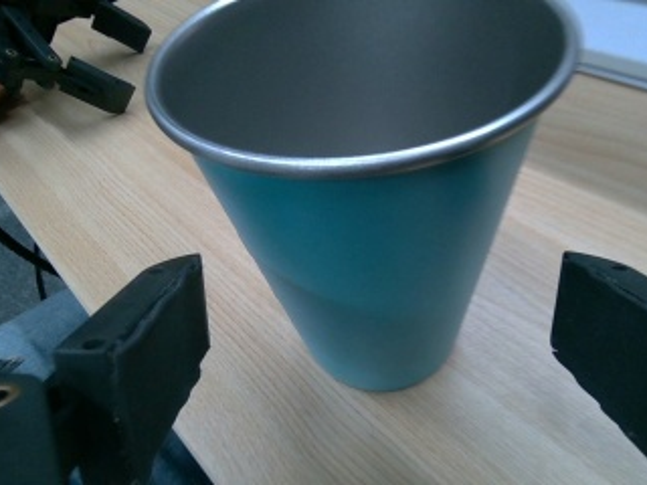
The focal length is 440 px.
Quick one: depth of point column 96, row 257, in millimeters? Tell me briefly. The distance from the camera to point column 96, row 257 is 216 mm.
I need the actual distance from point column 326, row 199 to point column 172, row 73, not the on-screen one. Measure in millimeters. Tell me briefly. Measured point to point, point column 326, row 199 and point column 172, row 73 are 48 mm apart.
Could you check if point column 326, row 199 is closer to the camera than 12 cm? yes
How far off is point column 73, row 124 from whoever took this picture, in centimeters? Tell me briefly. The distance from the camera to point column 73, row 124 is 30.0 cm.
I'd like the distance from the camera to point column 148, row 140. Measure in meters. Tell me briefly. Point column 148, row 140 appears at a camera distance of 0.276 m.
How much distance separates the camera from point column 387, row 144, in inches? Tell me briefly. Measured from the camera, point column 387, row 144 is 5.5 in away.
